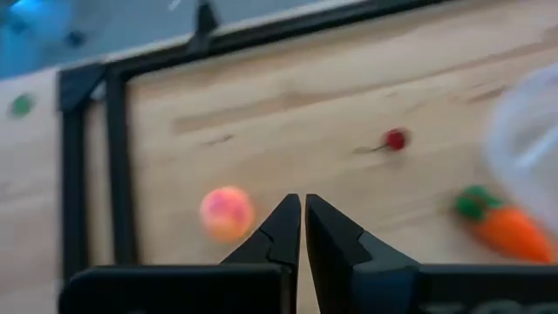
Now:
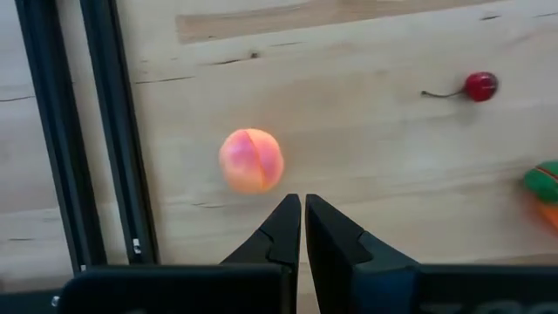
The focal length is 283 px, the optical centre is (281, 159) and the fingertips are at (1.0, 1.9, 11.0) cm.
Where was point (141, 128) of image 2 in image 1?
[138, 201]
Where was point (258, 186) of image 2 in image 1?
[231, 231]
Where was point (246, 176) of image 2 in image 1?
[221, 223]
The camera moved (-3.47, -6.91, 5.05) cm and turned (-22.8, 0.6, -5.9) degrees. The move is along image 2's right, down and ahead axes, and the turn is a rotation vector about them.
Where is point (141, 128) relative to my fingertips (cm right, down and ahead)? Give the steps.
Match in image 1: (138, 201)
Lens distortion: small
Corrected for the turn = (138, 201) rotated by (22.8, -0.6, 5.9) degrees = (132, 71)
Disparity in y = 71 - 128 = -57 px
Pixels from centre = 71 - 159 = -88 px
Depth = (focal length · move down - pixels from centre · move ahead) / disparity = (283 · (-6.91) - (-88) · 5.05) / (-57) = (-1955.53 - (-444.4)) / (-57) = -1511.13 / (-57) = 26.5 cm
Right of the camera = (x - centre x) · depth / focal length = (141 - 281) · 26.5 / 283 = -13.1 cm
Down from the camera = (y - centre y) · depth / focal length = (128 - 159) · 26.5 / 283 = -2.9 cm
From the fingertips = (right, down, depth) - fingertips = (-13.1, -2.9, 26.5) - (1.0, 1.9, 11.0) = (-14.1, -4.8, 15.5) cm
Between the fingers? no
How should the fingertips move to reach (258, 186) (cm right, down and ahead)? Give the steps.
Match in image 1: (231, 231)
Lens distortion: small
Corrected for the turn = (231, 231) rotated by (22.8, -0.6, 5.9) degrees = (228, 111)
Disparity in y = 111 - 186 = -75 px
Pixels from centre = 111 - 159 = -48 px
Depth = (focal length · move down - pixels from centre · move ahead) / disparity = (283 · (-6.91) - (-48) · 5.05) / (-75) = (-1955.53 - (-242.4)) / (-75) = -1713.13 / (-75) = 22.8 cm
Right of the camera = (x - centre x) · depth / focal length = (258 - 281) · 22.8 / 283 = -1.9 cm
Down from the camera = (y - centre y) · depth / focal length = (186 - 159) · 22.8 / 283 = 2.2 cm
From the fingertips = (right, down, depth) - fingertips = (-1.9, 2.2, 22.8) - (1.0, 1.9, 11.0) = (-2.9, 0.3, 11.8) cm
Between the fingers? no
